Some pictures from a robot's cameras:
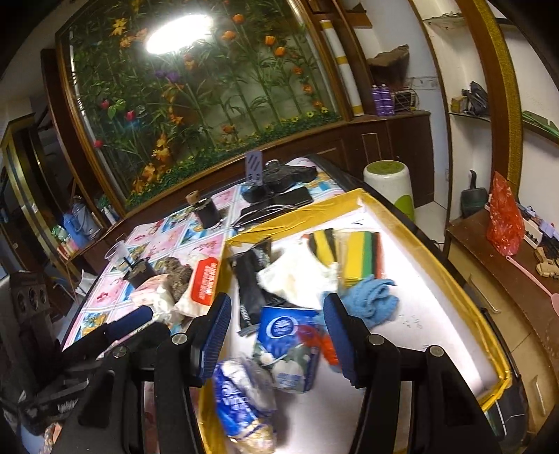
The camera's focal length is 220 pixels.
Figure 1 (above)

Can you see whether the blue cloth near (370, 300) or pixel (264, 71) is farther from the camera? pixel (264, 71)
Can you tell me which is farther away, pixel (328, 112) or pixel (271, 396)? pixel (328, 112)
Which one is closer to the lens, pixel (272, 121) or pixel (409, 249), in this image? pixel (409, 249)
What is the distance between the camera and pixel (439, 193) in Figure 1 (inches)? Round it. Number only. 51
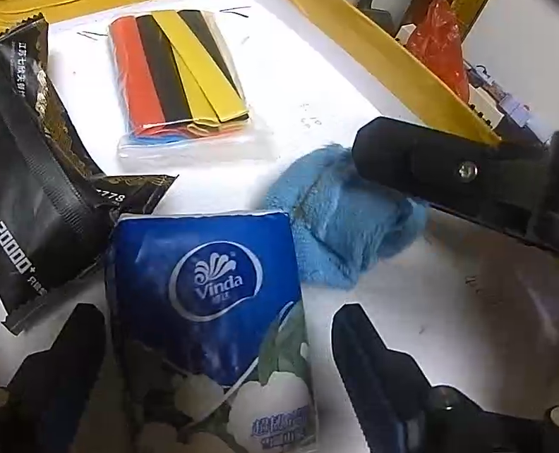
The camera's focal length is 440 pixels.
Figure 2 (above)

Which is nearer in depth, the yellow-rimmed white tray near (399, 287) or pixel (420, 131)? pixel (420, 131)
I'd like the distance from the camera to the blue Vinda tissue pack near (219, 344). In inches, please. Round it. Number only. 4
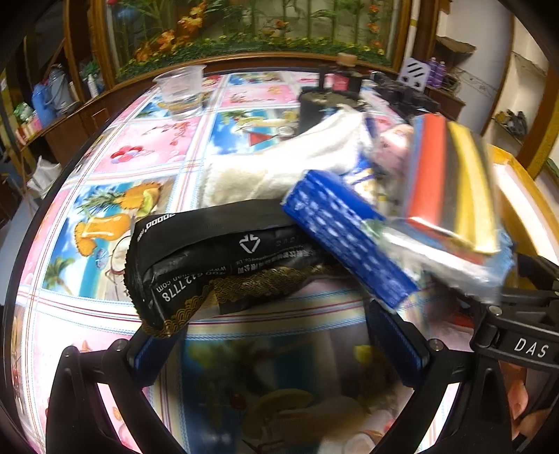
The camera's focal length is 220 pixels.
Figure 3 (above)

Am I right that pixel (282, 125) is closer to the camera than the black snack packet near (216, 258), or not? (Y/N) N
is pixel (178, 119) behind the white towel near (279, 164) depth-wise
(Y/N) Y
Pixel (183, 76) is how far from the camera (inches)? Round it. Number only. 8
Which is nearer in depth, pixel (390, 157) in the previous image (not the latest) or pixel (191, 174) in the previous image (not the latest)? pixel (390, 157) in the previous image (not the latest)
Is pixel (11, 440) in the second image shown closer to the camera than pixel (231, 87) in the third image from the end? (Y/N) Y
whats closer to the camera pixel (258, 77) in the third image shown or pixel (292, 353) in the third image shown pixel (292, 353) in the third image shown
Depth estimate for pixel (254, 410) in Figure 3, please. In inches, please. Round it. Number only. 3
